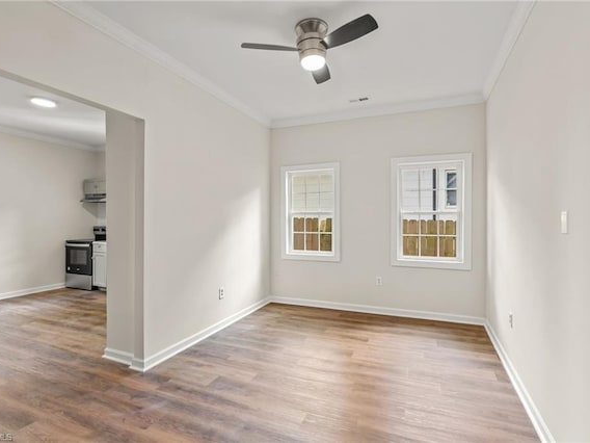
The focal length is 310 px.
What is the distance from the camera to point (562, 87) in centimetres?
160

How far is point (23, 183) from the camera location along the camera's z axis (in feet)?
17.7

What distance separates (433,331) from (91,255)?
5840 millimetres

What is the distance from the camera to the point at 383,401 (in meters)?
2.23

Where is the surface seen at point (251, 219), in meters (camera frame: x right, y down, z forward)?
(-0.62, -0.02, 4.39)

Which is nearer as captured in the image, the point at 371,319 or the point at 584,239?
the point at 584,239

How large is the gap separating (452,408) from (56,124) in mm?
6370

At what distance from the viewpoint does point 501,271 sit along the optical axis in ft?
9.68

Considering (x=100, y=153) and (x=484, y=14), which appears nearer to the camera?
(x=484, y=14)

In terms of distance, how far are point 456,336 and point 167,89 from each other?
4.00 m

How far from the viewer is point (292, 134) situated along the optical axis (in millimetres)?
4752

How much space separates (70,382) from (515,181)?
3980mm

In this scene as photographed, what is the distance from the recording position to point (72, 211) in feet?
20.3

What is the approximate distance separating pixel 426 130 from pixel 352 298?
8.28ft

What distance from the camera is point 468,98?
3.77 m

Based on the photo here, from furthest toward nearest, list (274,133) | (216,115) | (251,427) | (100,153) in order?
1. (100,153)
2. (274,133)
3. (216,115)
4. (251,427)

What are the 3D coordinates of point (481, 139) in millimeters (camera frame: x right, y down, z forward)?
(2328, -1017, 3775)

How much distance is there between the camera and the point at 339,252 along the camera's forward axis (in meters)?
4.46

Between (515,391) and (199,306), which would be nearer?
(515,391)

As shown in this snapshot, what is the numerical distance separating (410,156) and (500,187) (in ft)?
4.29

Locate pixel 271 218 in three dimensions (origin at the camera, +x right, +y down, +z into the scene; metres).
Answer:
(-0.37, -0.04, 4.89)

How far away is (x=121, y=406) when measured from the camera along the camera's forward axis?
221 cm

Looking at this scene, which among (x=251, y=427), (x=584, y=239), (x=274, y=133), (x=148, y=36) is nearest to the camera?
(x=584, y=239)
